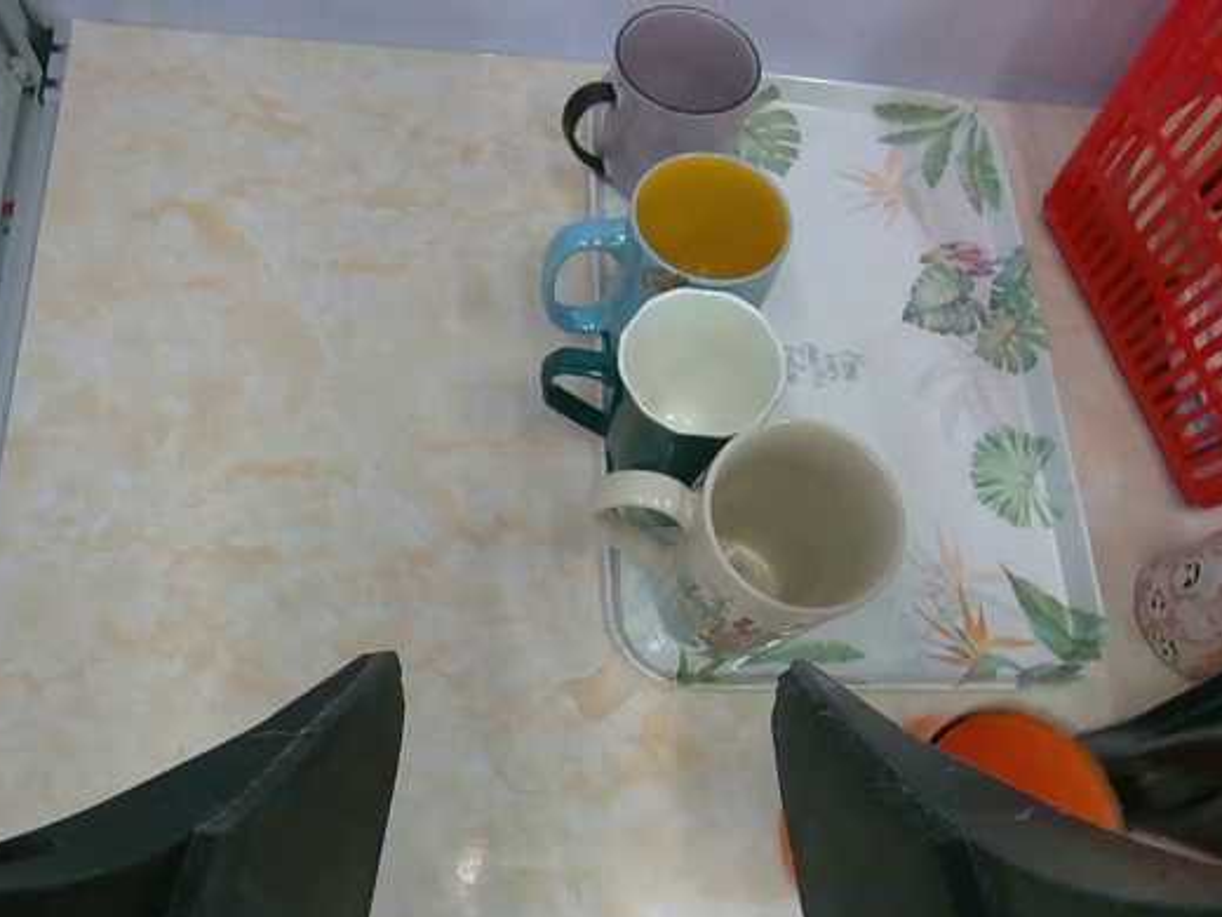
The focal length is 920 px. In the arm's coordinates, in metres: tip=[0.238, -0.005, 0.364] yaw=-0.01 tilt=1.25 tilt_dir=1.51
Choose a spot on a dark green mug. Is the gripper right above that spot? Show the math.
Dark green mug: pixel (692, 377)
Going straight down, the gripper lands at: (482, 849)
Error right in the picture ≈ 0.090 m
Error up in the picture ≈ 0.217 m
Picture right, in the arm's axes = (cos(yaw), sin(yaw)) = (cos(-0.01), sin(-0.01)) = (1.000, -0.010)
Picture up, in the arm's axes = (-sin(yaw), cos(yaw)) = (0.010, 1.000)
Move = error right · picture right + error up · picture up = 0.090 · (1.000, -0.010) + 0.217 · (0.010, 1.000) = (0.092, 0.216) m
Target = tip + move = (0.238, -0.005) + (0.092, 0.216) = (0.330, 0.211) m
Distance to move = √(0.092² + 0.216²) = 0.235 m
Lined up (within 0.02 m)? 0.235 ≥ 0.02, so no
